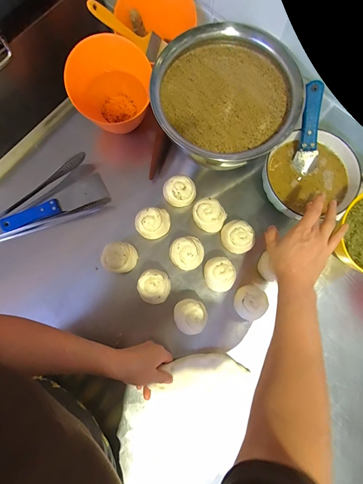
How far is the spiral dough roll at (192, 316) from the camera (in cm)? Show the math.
Edge pixels: (190, 298), (190, 335)
True size ~ 7.0 cm
Apparent size = 335 - 298 = 37 px
Focal length ~ 250 px
Depth = focal length * true size / apparent size = 250 * 7.0 / 37 = 47.3 cm
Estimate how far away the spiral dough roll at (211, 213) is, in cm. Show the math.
Edge pixels: (209, 197), (209, 233)
True size ~ 7.2 cm
Apparent size = 233 - 197 = 36 px
Depth = focal length * true size / apparent size = 250 * 7.2 / 36 = 50.0 cm
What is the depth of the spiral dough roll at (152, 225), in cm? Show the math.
Edge pixels: (134, 223), (170, 223)
True size ~ 7.4 cm
Apparent size = 170 - 134 = 36 px
Depth = focal length * true size / apparent size = 250 * 7.4 / 36 = 51.4 cm
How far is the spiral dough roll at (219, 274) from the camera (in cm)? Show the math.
Edge pixels: (219, 256), (219, 292)
True size ~ 7.1 cm
Apparent size = 292 - 256 = 36 px
Depth = focal length * true size / apparent size = 250 * 7.1 / 36 = 49.3 cm
